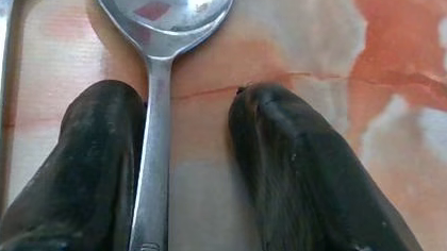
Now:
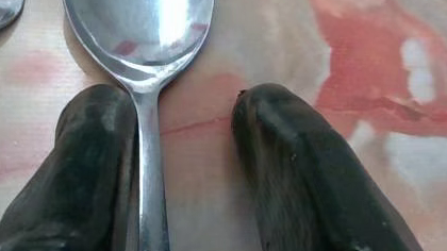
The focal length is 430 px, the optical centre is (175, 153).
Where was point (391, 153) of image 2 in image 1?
[425, 128]
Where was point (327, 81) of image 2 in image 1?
[362, 54]
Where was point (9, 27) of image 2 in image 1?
out of view
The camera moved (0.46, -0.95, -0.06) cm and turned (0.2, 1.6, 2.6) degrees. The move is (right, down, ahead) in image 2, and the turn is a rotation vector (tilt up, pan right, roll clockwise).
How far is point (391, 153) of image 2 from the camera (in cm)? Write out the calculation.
In image 1: (425, 128)
Lens distortion: small
With the camera's turn undone = (425, 128) rotated by (-0.2, -1.6, -2.6) degrees = (408, 119)
Disparity in y = 119 - 153 = -34 px
Pixels from centre = 119 - 153 = -34 px
Depth = (focal length · move down - pixels from centre · move ahead) / disparity = (430 · (-0.95) - (-34) · (-0.06)) / (-34) = (-408.5 - 2.04) / (-34) = -410.54 / (-34) = 12.1 cm
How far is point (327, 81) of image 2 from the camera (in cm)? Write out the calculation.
In image 1: (362, 54)
Lens distortion: small
With the camera's turn undone = (362, 54) rotated by (-0.2, -1.6, -2.6) degrees = (343, 49)
Disparity in y = 49 - 81 = -32 px
Pixels from centre = 49 - 153 = -104 px
Depth = (focal length · move down - pixels from centre · move ahead) / disparity = (430 · (-0.95) - (-104) · (-0.06)) / (-32) = (-408.5 - 6.24) / (-32) = -414.74 / (-32) = 13.0 cm
